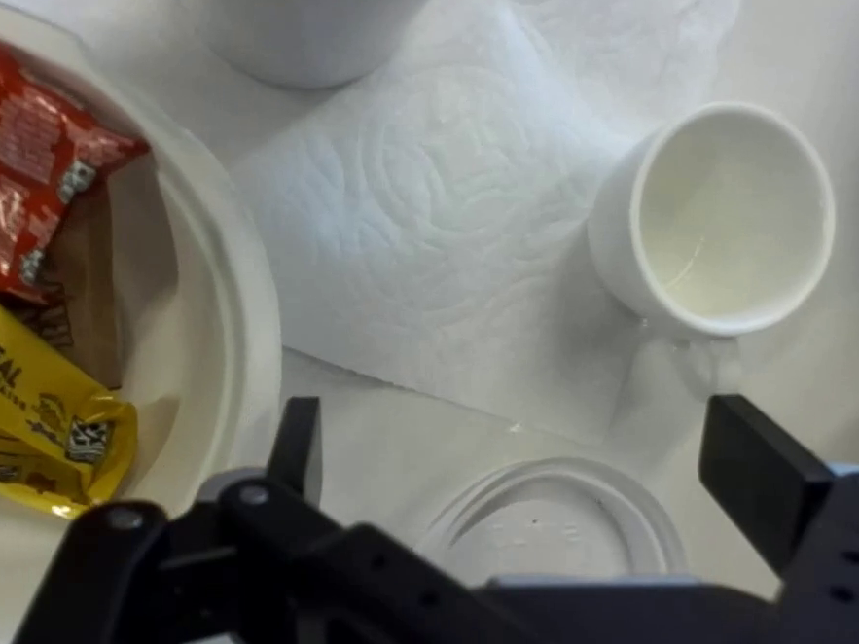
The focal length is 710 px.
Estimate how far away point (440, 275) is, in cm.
21.9
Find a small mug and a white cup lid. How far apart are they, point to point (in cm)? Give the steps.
Small mug: pixel (728, 219), depth ≈ 21.9 cm
White cup lid: pixel (558, 519), depth ≈ 22.9 cm
Gap in the image plane ≈ 10.7 cm
Depth gap = 22.9 − 21.9 = 1.0 cm
Total distance = √(gap in the image plane² + depth gap²) = √(10.7² + 1.0²) = 10.7 cm
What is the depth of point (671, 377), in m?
0.238
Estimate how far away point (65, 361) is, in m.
0.184
